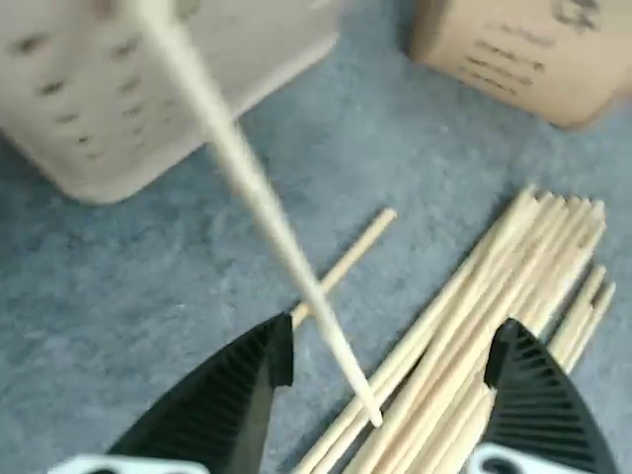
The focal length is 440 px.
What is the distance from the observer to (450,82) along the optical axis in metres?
0.232

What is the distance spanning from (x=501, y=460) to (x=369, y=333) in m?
0.126

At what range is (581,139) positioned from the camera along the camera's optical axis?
259 millimetres

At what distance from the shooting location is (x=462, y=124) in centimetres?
23.1

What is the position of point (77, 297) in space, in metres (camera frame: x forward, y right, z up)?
(0.161, -0.090, -0.022)

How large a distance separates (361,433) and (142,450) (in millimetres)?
130

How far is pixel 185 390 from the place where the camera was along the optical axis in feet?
0.302

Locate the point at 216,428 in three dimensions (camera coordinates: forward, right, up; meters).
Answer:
(0.084, -0.021, -0.036)

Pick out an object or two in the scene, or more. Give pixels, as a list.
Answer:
- basket (148,88)
- slanted chopstick (266,217)

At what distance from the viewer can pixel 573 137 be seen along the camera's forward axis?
257mm

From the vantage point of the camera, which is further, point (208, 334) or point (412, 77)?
point (412, 77)

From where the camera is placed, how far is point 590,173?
0.849 feet

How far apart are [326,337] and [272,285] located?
3.3 cm

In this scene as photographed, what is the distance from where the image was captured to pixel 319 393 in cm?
18.8

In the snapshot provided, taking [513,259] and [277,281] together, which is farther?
[513,259]

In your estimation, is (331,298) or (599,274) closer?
(331,298)

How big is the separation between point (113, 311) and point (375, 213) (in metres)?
0.116

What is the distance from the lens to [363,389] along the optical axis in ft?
0.627
